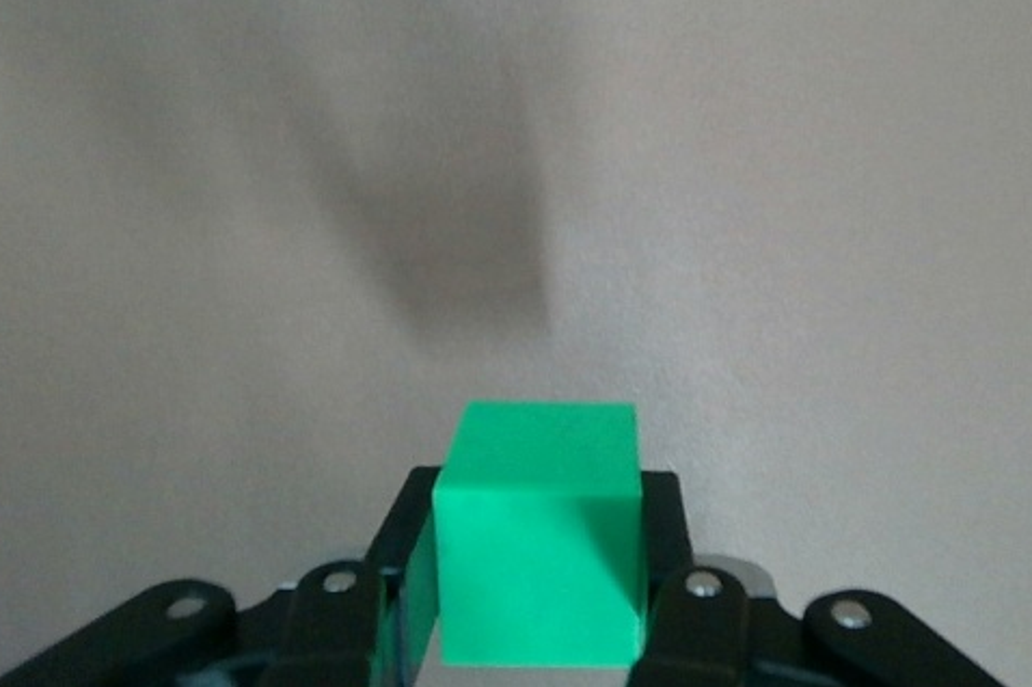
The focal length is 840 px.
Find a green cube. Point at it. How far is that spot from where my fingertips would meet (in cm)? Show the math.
Where the fingertips would meet: pixel (543, 554), depth ≈ 16.4 cm
Green cube: pixel (538, 487), depth ≈ 13.3 cm
Ahead = object depth − fingertip depth = 13.3 − 16.4 = -3.1 cm
Right of the fingertips ≈ 0.1 cm
Down from the fingertips ≈ -2.3 cm
Total distance = √(ahead² + right² + down²) = √((-3.1)² + 0.1² + (-2.3)²) = 3.9 cm
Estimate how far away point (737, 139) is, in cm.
21.5
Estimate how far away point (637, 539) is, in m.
0.133
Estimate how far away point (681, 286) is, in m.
0.223
